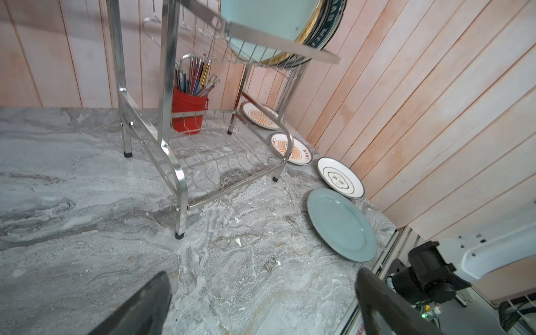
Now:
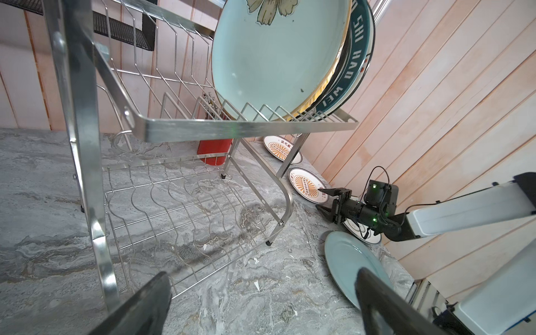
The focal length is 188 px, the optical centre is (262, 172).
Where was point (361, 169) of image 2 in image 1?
[343, 128]
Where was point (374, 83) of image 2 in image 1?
[352, 34]
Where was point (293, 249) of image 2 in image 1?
[276, 207]
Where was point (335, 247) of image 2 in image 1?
[319, 203]
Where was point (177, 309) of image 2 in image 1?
[155, 268]
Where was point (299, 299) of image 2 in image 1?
[282, 251]
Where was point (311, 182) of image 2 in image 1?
[294, 146]
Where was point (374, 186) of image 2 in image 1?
moved
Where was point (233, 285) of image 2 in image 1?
[214, 243]
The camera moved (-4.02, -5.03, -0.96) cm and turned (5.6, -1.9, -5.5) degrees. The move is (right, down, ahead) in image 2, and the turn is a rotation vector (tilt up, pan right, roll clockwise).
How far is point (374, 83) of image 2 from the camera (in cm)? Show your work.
Same point in image 1: (352, 34)
Lens distortion: small, but non-square pixels can throw off triangulation
Estimated depth ≈ 75.6 cm
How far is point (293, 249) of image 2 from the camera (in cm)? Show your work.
Same point in image 1: (276, 207)
Lens distortion: small, but non-square pixels can throw off triangulation
Estimated depth ≈ 49.8 cm
